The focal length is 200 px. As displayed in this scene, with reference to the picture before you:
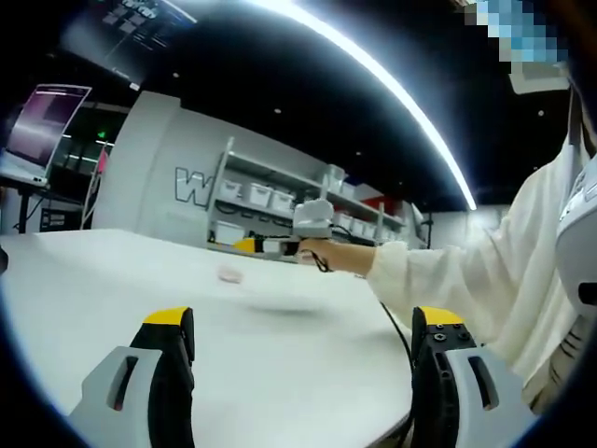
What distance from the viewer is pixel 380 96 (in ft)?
7.030

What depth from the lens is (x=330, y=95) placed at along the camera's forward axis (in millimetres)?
2317

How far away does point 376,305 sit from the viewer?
50.5 centimetres

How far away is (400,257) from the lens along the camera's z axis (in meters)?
0.297

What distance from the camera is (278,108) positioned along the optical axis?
2.692 meters

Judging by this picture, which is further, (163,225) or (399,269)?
(163,225)

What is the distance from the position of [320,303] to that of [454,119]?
10.642 ft

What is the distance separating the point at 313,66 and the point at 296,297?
2523 millimetres

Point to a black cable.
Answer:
(395, 327)

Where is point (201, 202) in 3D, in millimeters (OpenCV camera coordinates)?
(-1560, -346, 2767)

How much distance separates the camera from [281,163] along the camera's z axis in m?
3.575

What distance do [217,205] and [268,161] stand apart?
4.065 ft

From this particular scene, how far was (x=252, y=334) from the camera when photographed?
0.230 metres

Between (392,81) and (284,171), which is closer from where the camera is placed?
(392,81)

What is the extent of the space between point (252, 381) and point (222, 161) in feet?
8.347

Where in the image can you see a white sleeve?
(466,272)

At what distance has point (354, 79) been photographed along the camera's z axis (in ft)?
6.456

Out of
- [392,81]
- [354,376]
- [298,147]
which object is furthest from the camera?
[298,147]

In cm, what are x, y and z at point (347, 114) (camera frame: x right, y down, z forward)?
(69.2, -167.8, 263.5)
